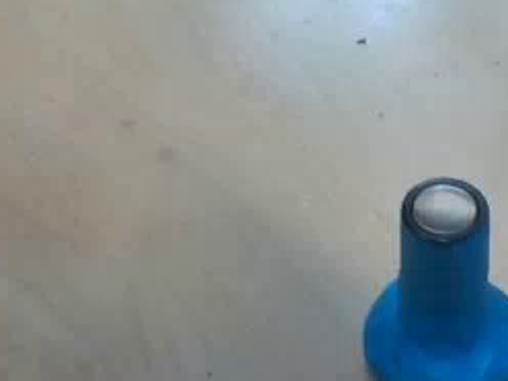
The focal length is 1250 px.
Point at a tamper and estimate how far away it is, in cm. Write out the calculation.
Position in the image: (443, 318)
Opposite edges: (379, 297), (506, 297)
Size in pixels = 506 − 379 = 127 px
Physical size ≈ 4.0 cm
Depth = focal length × physical size ÷ size in pixels = 1250 × 4.0 ÷ 127 = 39.4 cm
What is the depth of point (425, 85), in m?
0.473
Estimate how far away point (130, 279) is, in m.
0.420
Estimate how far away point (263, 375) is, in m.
0.398
